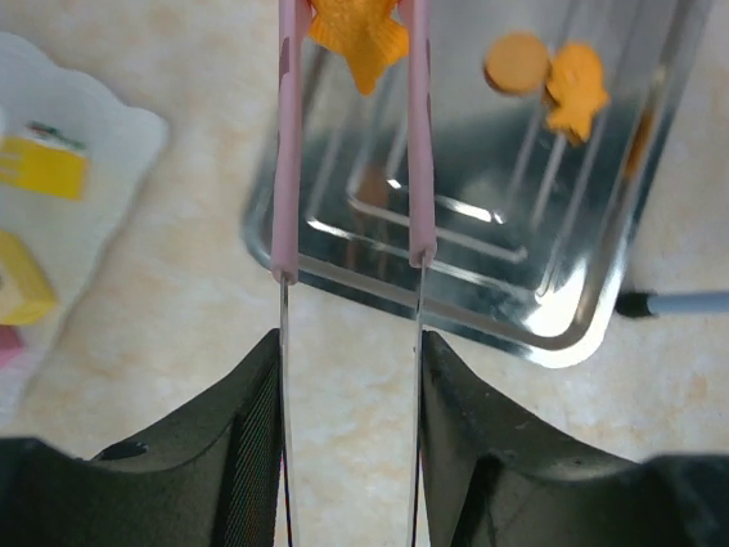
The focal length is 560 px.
depth at the surface at (71, 111): 15.0 inches
the surface at (133, 373) depth: 15.6 inches
the surface at (102, 134) observed depth: 15.0 inches
dist the surface at (502, 313) to the surface at (309, 380): 5.6 inches
Distance (the surface at (71, 111), the surface at (102, 134)): 1.1 inches
camera depth of the surface at (340, 263): 15.4 inches
